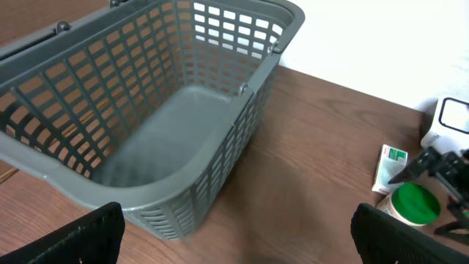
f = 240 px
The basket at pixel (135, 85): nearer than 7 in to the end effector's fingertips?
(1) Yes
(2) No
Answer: 2
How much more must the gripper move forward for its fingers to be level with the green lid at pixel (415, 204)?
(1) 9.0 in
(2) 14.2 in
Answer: 1
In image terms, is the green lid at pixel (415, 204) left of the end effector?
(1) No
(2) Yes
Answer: 1
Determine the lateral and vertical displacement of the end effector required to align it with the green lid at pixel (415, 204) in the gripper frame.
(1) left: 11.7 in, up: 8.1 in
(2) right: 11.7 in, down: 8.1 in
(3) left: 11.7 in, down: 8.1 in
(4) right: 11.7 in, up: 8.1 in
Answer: 2
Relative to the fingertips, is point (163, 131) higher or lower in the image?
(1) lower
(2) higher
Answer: 2
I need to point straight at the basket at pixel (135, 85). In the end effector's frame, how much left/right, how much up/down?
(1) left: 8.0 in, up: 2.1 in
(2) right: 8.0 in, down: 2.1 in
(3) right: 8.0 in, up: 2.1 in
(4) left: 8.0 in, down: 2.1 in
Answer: 4
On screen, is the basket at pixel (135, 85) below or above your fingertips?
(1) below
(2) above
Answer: 2
